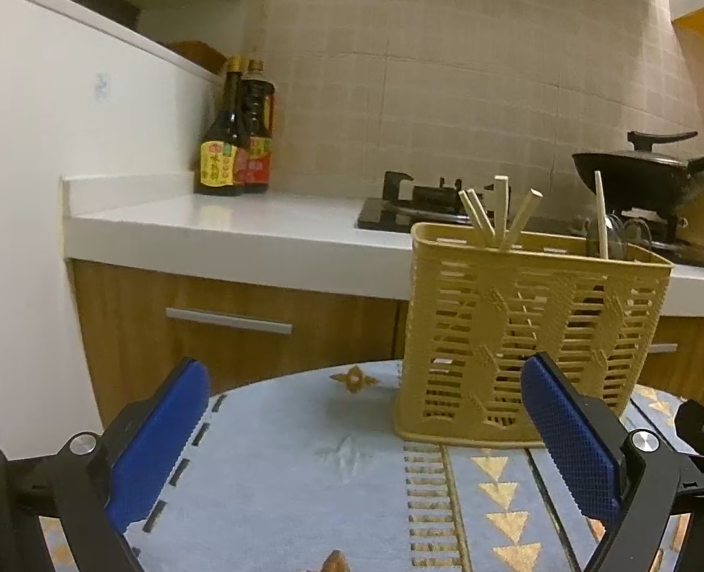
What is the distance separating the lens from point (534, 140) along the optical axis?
862 mm

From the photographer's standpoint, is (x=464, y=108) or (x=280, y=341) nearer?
(x=280, y=341)

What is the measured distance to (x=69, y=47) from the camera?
306 millimetres

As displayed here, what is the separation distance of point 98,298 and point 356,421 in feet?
1.12

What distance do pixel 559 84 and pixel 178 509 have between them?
1092 millimetres

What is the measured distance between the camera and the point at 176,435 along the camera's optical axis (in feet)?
0.28

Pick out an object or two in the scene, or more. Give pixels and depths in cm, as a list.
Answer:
- yellow label [217, 164]: 67.0 cm

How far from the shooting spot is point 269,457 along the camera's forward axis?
244 mm

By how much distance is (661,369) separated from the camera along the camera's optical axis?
0.40 meters

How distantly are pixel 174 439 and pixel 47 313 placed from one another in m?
0.42

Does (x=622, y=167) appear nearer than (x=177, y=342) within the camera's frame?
No

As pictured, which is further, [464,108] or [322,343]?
[464,108]

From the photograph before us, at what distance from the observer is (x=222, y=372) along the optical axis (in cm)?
42.3

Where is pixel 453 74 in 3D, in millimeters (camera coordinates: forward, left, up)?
(832, -243, 504)

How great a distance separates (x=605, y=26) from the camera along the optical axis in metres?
0.75

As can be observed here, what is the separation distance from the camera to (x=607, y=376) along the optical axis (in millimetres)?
236

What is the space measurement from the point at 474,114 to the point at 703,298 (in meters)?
0.68

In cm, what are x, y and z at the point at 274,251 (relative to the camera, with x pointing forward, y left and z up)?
(36.8, 7.3, 3.2)
